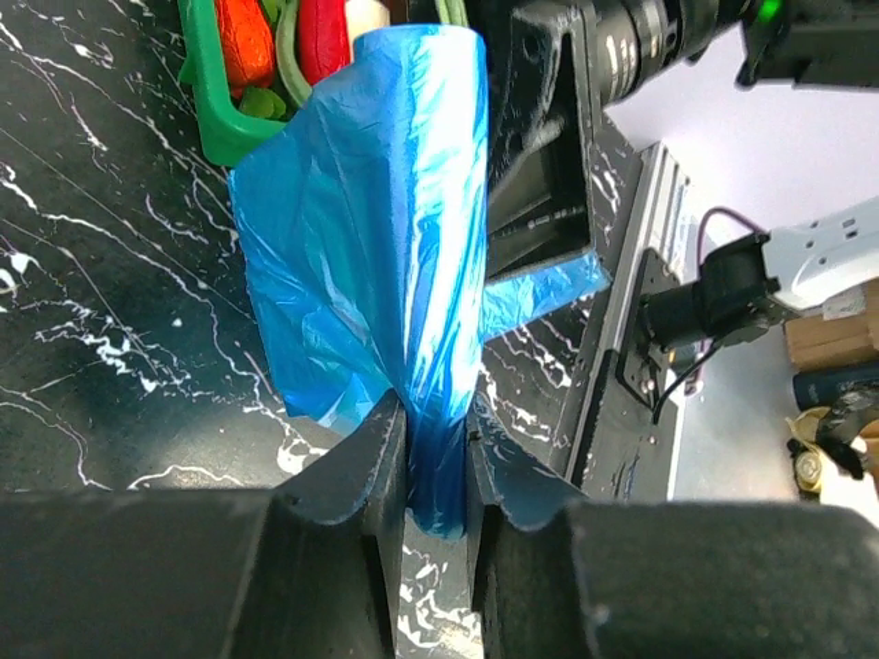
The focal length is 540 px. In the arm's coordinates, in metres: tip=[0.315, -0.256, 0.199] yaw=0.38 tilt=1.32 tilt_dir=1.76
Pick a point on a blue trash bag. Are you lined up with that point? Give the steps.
Blue trash bag: pixel (359, 206)
Where the gripper would land if it went straight down: (227, 474)
Gap right in the picture ≈ -0.038 m (as if seen from straight overhead; perspective puts the point's pixel right of the landing spot)
Gap up in the picture ≈ 0.036 m
Picture right, in the arm's axes = (cos(yaw), sin(yaw)) = (cos(0.38), sin(0.38)) = (0.929, 0.371)
Picture up, in the arm's axes = (-sin(yaw), cos(yaw)) = (-0.371, 0.929)
Move = gap right × picture right + gap up × picture up = -0.038 × (0.929, 0.371) + 0.036 × (-0.371, 0.929) = (-0.049, 0.019) m
New position = tip + move = (0.315, -0.256) + (-0.049, 0.019) = (0.266, -0.237) m
Distance to move = √((-0.049)² + 0.019²) = 0.053 m
Lined up (within 0.02 m)? 0.053 ≥ 0.02, so no
